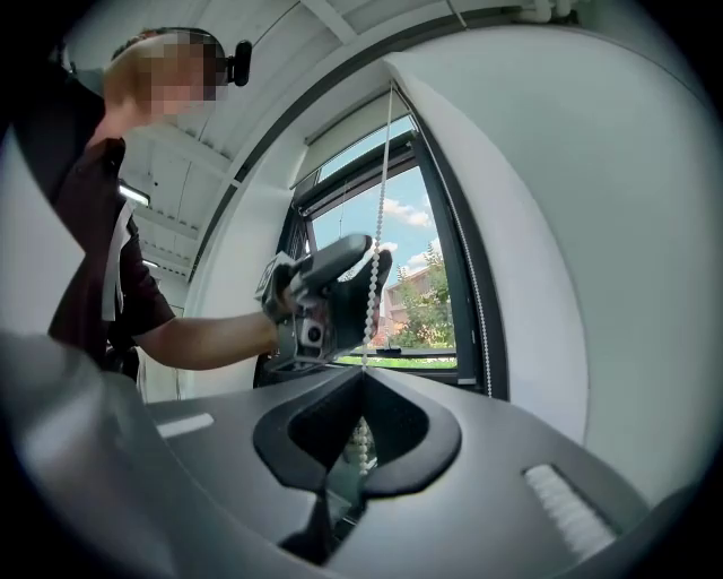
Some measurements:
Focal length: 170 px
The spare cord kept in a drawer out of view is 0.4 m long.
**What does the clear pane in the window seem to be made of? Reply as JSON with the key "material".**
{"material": "glass"}

**I need to know which is nearer the camera, the blind at column 353, row 134 or the spot at pixel column 456, row 199.**
the spot at pixel column 456, row 199

**Measure the blind at column 353, row 134 to the spot at pixel column 263, row 150, straight line. Report lengths in mm.**
about 1077 mm

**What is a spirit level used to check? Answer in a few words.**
Whether a surface is level or plumb

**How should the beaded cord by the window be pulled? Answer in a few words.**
Gently and steadily, without jerking

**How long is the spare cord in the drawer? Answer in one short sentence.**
The spare cord is 0.4 m long.

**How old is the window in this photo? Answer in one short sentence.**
I can't tell the window's age from a photo.

